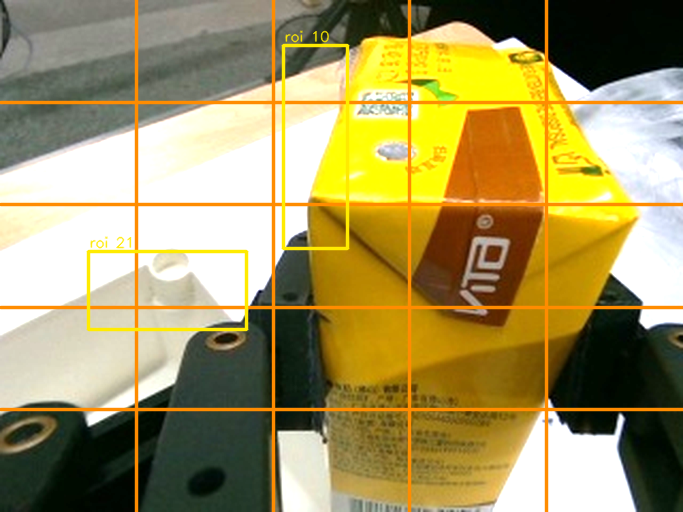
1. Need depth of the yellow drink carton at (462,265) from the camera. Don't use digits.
Sixty-four millimetres
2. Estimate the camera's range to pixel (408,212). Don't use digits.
Sixty-one millimetres
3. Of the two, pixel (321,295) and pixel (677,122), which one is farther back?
Pixel (677,122)
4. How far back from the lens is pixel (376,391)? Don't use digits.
Eighty-three millimetres
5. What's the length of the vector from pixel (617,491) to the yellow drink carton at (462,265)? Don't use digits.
Two hundred ninety-one millimetres
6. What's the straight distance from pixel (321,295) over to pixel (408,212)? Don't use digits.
Twenty-one millimetres
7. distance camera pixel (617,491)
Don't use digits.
Two hundred sixty-seven millimetres
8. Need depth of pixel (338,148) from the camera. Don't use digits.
Seventy millimetres
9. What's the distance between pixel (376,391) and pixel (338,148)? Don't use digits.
Forty-three millimetres
